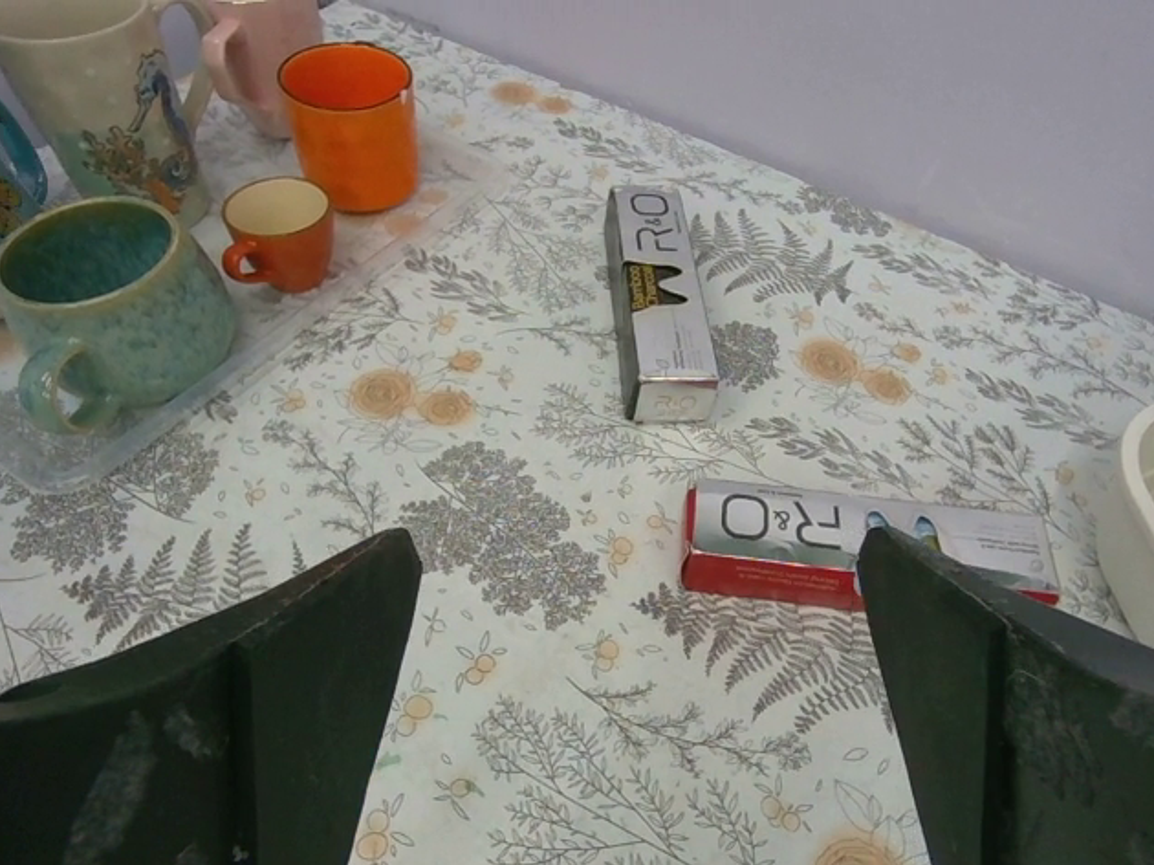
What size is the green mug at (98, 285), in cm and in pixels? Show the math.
Actual size ≈ 12.3 cm
Endpoints: (64, 206), (150, 406)
Apparent size = √((150 − 64)² + (406 − 206)²) = 218 px
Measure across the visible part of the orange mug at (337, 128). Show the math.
Actual size ≈ 8.2 cm
Endpoints: (291, 132), (414, 123)
Apparent size = √((414 − 291)² + (132 − 123)²) = 123 px
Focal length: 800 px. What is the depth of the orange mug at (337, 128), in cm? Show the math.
Depth = focal length × actual size ÷ apparent size = 800 × 8.2 ÷ 123 = 53.3 cm
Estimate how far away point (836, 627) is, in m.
0.41
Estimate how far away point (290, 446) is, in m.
0.46
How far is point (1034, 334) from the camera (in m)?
0.56
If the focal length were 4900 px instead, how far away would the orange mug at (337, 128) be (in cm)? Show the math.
Depth = focal length × actual size ÷ apparent size = 4900 × 8.2 ÷ 123 = 326.7 cm
